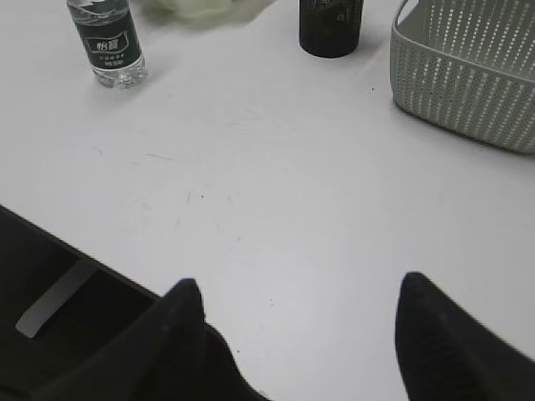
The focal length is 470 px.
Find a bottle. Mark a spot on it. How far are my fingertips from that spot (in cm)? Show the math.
Where the fingertips would meet: at (302, 308), depth: about 12.1 cm
Bottle: at (105, 23), depth: about 47.9 cm
Ahead = object depth - fingertip depth = 47.9 - 12.1 = 35.8 cm
Right of the fingertips: about -20.4 cm
Down from the fingertips: about -21.6 cm
Total distance = sqrt(ahead^2 + right^2 + down^2) = sqrt(35.8^2 + (-20.4)^2 + (-21.6)^2) = 46.5 cm
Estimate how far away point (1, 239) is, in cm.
129.9
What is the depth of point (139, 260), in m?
0.40
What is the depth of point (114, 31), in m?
0.49
